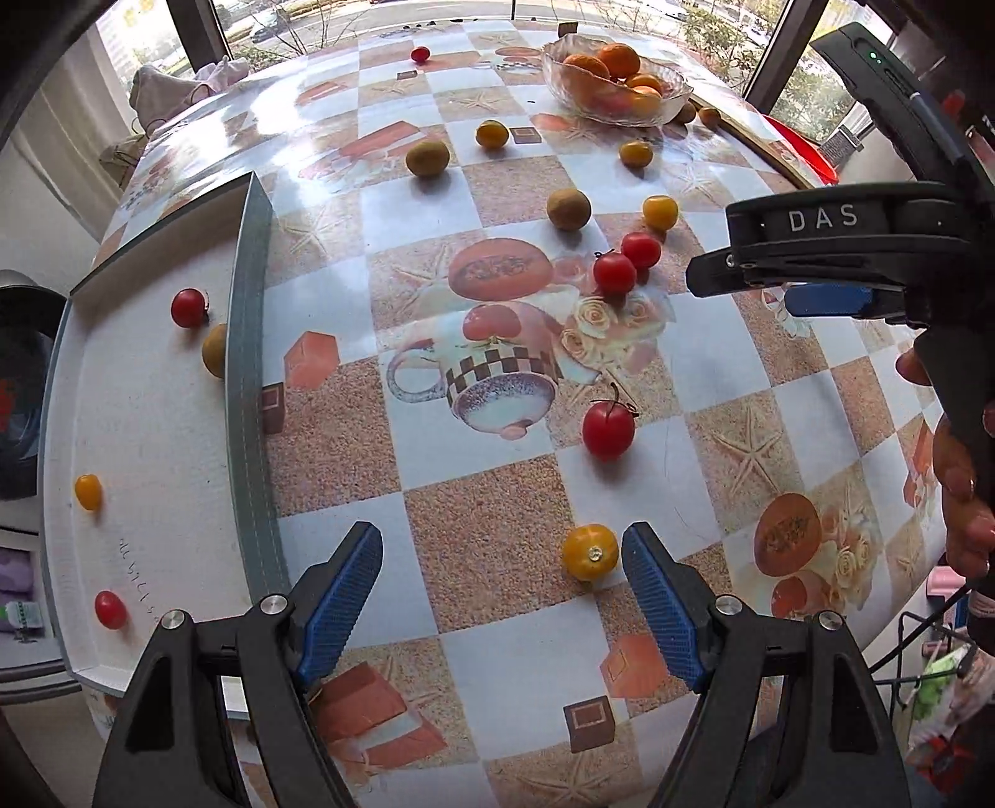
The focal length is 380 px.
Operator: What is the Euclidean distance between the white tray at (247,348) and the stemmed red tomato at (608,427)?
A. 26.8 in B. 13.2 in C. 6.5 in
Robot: C
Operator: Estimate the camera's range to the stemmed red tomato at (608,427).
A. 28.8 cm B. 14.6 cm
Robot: B
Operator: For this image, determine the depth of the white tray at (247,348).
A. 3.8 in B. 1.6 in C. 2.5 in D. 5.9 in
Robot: D
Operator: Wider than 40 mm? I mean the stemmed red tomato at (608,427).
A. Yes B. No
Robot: B
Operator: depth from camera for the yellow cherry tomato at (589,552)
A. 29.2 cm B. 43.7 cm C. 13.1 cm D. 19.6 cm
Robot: C
